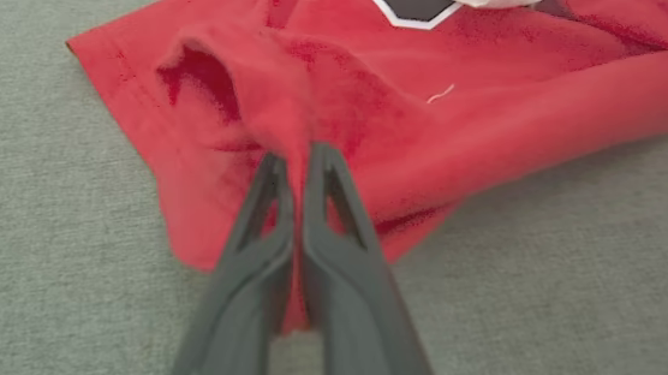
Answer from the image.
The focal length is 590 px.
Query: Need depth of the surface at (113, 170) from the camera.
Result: 21.1 cm
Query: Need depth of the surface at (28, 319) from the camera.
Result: 17.2 cm
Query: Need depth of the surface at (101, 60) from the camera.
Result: 24.6 cm
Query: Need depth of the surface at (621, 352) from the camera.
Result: 17.6 cm
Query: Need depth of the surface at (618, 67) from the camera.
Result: 20.0 cm
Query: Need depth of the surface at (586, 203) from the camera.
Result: 20.8 cm
